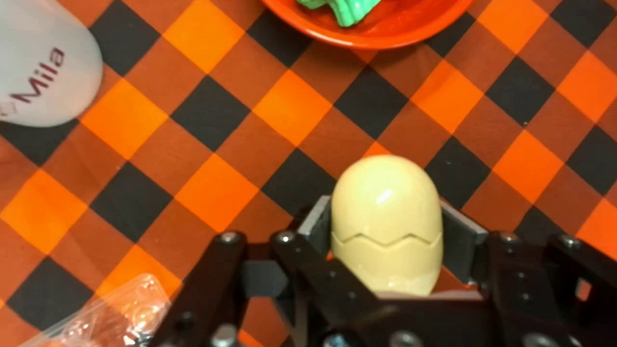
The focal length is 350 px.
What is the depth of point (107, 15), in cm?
24.9
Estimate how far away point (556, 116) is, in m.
0.27
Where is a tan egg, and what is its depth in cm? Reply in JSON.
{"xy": [386, 210], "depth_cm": 13.6}
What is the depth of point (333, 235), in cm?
15.2
